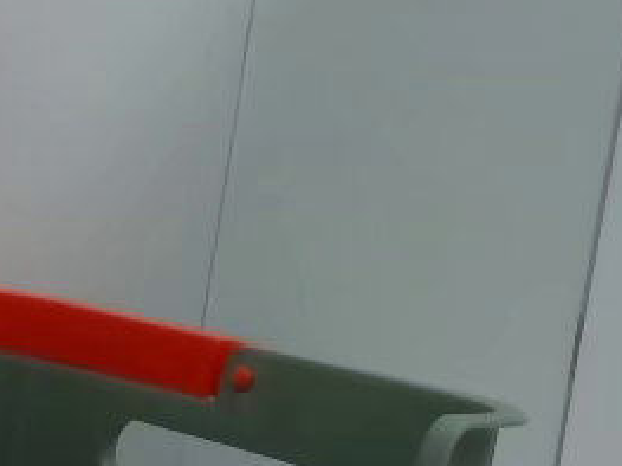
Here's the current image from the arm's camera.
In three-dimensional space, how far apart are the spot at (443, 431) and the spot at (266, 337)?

36.8 cm

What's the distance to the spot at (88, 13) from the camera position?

61.4 cm

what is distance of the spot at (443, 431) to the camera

37.7 cm

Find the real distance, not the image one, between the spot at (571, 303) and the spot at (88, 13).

48.1 cm

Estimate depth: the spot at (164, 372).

53.0 cm

